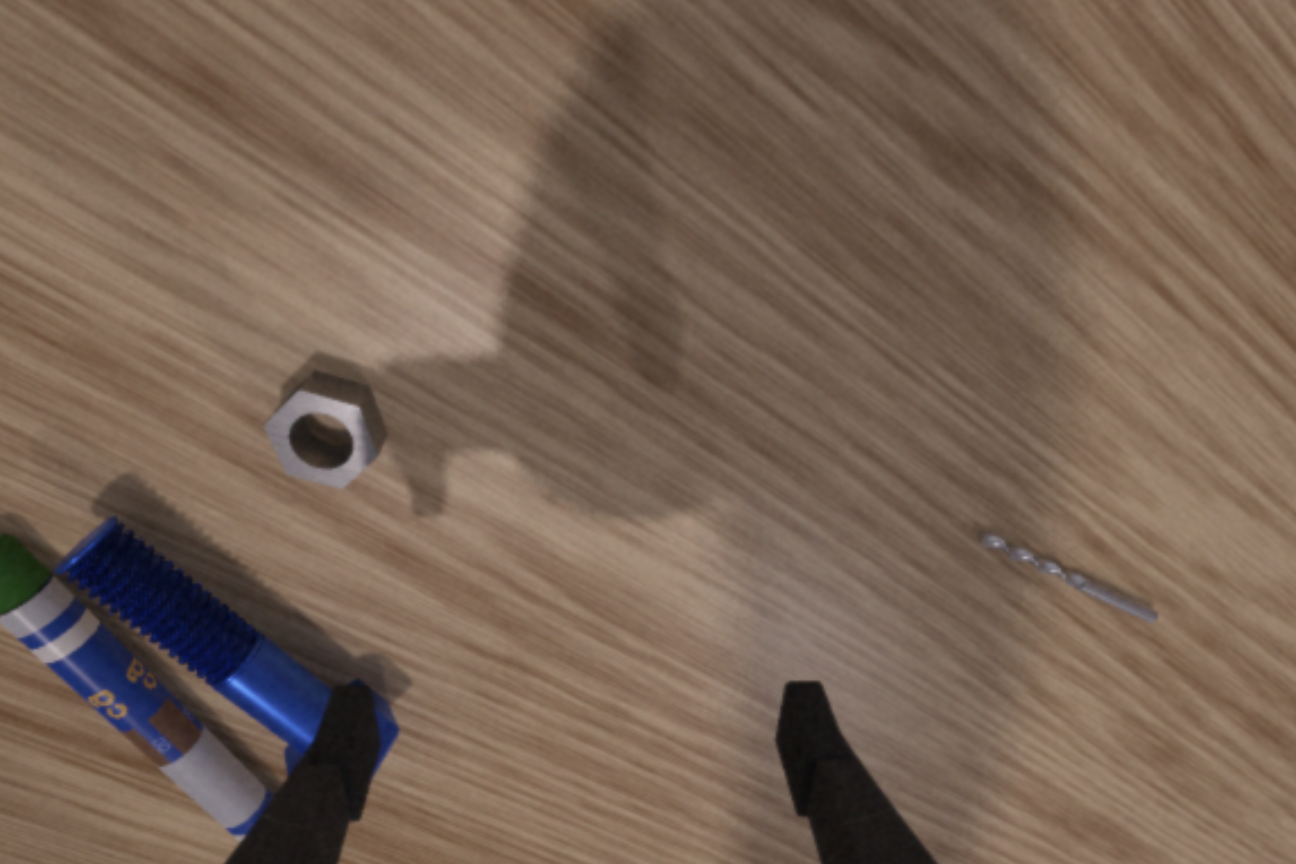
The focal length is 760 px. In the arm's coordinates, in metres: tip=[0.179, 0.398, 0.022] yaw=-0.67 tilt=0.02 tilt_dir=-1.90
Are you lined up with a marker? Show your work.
Marker: pixel (109, 679)
Going straight down, the gripper lands at: (575, 550)
Error right in the image ~ -0.110 m
Error up in the image ~ -0.027 m
Image right, in the arm's axes = (cos(yaw), sin(yaw)) = (cos(-0.67), sin(-0.67)) = (0.784, -0.621)
Image up, in the arm's axes = (-sin(yaw), cos(yaw)) = (0.621, 0.784)
Move = error right * image right + error up * image up = -0.110 * (0.784, -0.621) + (-0.027) * (0.621, 0.784) = (-0.103, 0.047) m
Target = tip + move = (0.179, 0.398) + (-0.103, 0.047) = (0.076, 0.445) m
Distance to move = sqrt((-0.103)**2 + 0.047**2) = 0.113 m
Lined up (within 0.02 m)? 0.113 >= 0.02, so no
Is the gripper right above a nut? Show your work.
Nut: pixel (315, 451)
Going straight down, the gripper lands at: (575, 550)
Error right in the image ~ -0.053 m
Error up in the image ~ 0.030 m
Image right, in the arm's axes = (cos(yaw), sin(yaw)) = (cos(-0.67), sin(-0.67)) = (0.784, -0.621)
Image up, in the arm's axes = (-sin(yaw), cos(yaw)) = (0.621, 0.784)
Move = error right * image right + error up * image up = -0.053 * (0.784, -0.621) + 0.030 * (0.621, 0.784) = (-0.023, 0.056) m
Target = tip + move = (0.179, 0.398) + (-0.023, 0.056) = (0.156, 0.454) m
Distance to move = sqrt((-0.023)**2 + 0.056**2) = 0.061 m
Lined up (within 0.02 m)? 0.061 >= 0.02, so no
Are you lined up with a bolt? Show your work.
Bolt: pixel (209, 636)
Going straight down, the gripper lands at: (575, 550)
Error right in the image ~ -0.079 m
Error up in the image ~ -0.009 m
Image right, in the arm's axes = (cos(yaw), sin(yaw)) = (cos(-0.67), sin(-0.67)) = (0.784, -0.621)
Image up, in the arm's axes = (-sin(yaw), cos(yaw)) = (0.621, 0.784)
Move = error right * image right + error up * image up = -0.079 * (0.784, -0.621) + (-0.009) * (0.621, 0.784) = (-0.068, 0.042) m
Target = tip + move = (0.179, 0.398) + (-0.068, 0.042) = (0.111, 0.440) m
Distance to move = sqrt((-0.068)**2 + 0.042**2) = 0.080 m
Lined up (within 0.02 m)? 0.080 >= 0.02, so no
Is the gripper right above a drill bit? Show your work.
Drill bit: pixel (1070, 577)
Going straight down, the gripper lands at: (575, 550)
Error right in the image ~ 0.117 m
Error up in the image ~ -0.007 m
Image right, in the arm's axes = (cos(yaw), sin(yaw)) = (cos(-0.67), sin(-0.67)) = (0.784, -0.621)
Image up, in the arm's axes = (-sin(yaw), cos(yaw)) = (0.621, 0.784)
Move = error right * image right + error up * image up = 0.117 * (0.784, -0.621) + (-0.007) * (0.621, 0.784) = (0.087, -0.078) m
Target = tip + move = (0.179, 0.398) + (0.087, -0.078) = (0.266, 0.320) m
Distance to move = sqrt(0.087**2 + (-0.078)**2) = 0.117 m
Lined up (within 0.02 m)? 0.117 >= 0.02, so no
